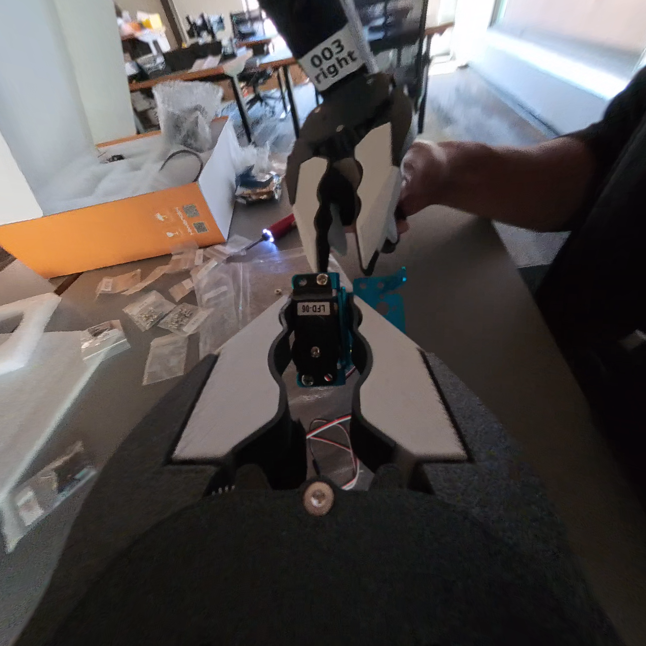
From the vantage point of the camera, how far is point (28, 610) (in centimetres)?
16.5

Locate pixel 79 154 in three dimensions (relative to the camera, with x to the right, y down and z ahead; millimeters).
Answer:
(-454, -314, 506)

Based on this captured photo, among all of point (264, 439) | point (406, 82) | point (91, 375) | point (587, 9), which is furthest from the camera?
point (587, 9)

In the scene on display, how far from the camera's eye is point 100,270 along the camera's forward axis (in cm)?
40.5

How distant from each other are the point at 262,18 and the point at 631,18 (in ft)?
12.296

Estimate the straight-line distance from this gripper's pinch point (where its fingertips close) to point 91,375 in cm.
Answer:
27.5

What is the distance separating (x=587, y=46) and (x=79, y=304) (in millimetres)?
3488

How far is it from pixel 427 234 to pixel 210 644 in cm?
37.4

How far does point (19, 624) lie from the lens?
16.1 cm

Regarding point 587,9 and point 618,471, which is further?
point 587,9

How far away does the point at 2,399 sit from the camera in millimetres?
268

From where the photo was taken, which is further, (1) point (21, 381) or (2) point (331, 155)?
(1) point (21, 381)

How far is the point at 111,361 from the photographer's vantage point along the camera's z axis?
0.933 ft

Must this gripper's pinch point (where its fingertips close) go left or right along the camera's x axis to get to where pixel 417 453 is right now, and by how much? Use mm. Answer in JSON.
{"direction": "right", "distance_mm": 22}

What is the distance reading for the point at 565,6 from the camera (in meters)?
2.243

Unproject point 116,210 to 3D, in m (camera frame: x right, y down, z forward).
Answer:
(-0.263, -0.144, 0.346)

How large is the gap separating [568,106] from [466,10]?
2983 millimetres

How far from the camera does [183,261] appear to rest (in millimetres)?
374

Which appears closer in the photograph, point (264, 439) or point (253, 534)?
point (253, 534)

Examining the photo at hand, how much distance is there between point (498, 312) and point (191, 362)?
0.979ft

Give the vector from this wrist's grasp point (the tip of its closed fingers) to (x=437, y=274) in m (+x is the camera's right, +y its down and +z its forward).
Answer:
(0.126, -0.039, 0.145)

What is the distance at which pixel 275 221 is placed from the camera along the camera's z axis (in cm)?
41.8

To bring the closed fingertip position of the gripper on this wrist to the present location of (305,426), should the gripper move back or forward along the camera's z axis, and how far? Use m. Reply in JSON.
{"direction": "forward", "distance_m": 0.059}

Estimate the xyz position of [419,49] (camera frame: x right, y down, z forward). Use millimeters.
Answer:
(578, -1641, 1625)

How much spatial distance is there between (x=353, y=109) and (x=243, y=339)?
187mm

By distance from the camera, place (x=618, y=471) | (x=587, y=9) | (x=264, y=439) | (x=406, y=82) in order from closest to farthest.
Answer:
1. (x=264, y=439)
2. (x=618, y=471)
3. (x=406, y=82)
4. (x=587, y=9)

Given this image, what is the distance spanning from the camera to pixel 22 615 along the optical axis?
164 mm
